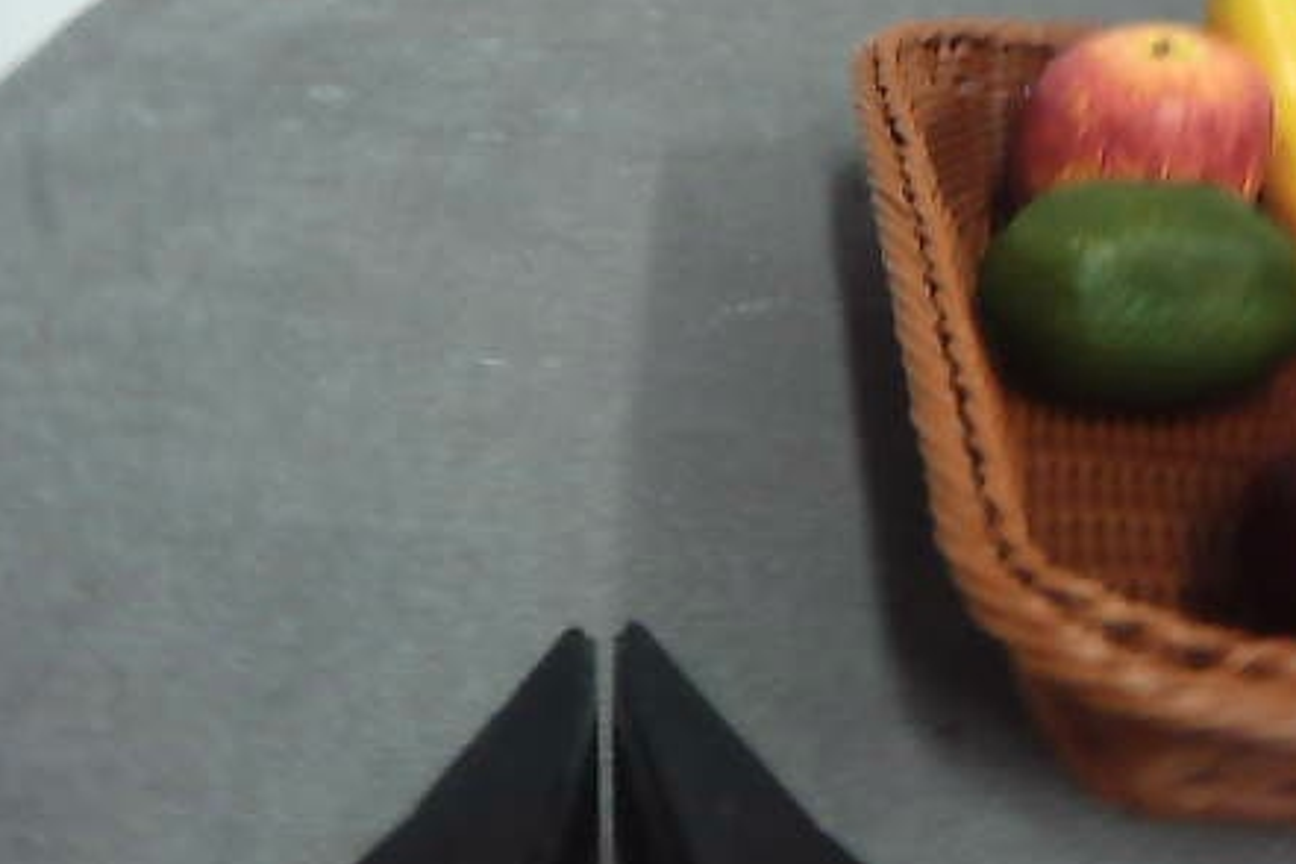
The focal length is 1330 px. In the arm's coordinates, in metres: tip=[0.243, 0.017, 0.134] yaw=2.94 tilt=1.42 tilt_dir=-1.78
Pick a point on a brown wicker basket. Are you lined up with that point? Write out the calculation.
Brown wicker basket: at (1174, 683)
Going straight down, the gripper lands: below the picture
Offset right in the picture ≈ 0.085 m
Offset up in the picture ≈ 0.057 m
Picture right, in the arm's axes = (cos(yaw), sin(yaw)) = (cos(2.94), sin(2.94)) = (-0.980, 0.200)
Picture up, in the arm's axes = (-sin(yaw), cos(yaw)) = (-0.200, -0.980)
Move = offset right × picture right + offset up × picture up = 0.085 × (-0.980, 0.200) + 0.057 × (-0.200, -0.980) = (-0.095, -0.039) m
New position = tip + move = (0.243, 0.017) + (-0.095, -0.039) = (0.148, -0.022) m
Length of the move = √((-0.095)² + (-0.039)²) = 0.103 m
Lined up (within 0.02 m)? 0.103 ≥ 0.02, so no
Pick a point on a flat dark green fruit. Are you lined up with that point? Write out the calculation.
Flat dark green fruit: at (1147, 292)
Going straight down, the gripper lands: below the picture
Offset right in the picture ≈ 0.129 m
Offset up in the picture ≈ 0.190 m
Picture right, in the arm's axes = (cos(yaw), sin(yaw)) = (cos(2.94), sin(2.94)) = (-0.980, 0.200)
Picture up, in the arm's axes = (-sin(yaw), cos(yaw)) = (-0.200, -0.980)
Move = offset right × picture right + offset up × picture up = 0.129 × (-0.980, 0.200) + 0.190 × (-0.200, -0.980) = (-0.164, -0.160) m
New position = tip + move = (0.243, 0.017) + (-0.164, -0.160) = (0.079, -0.143) m
Length of the move = √((-0.164)² + (-0.160)²) = 0.229 m
Lined up (within 0.02 m)? 0.229 ≥ 0.02, so no
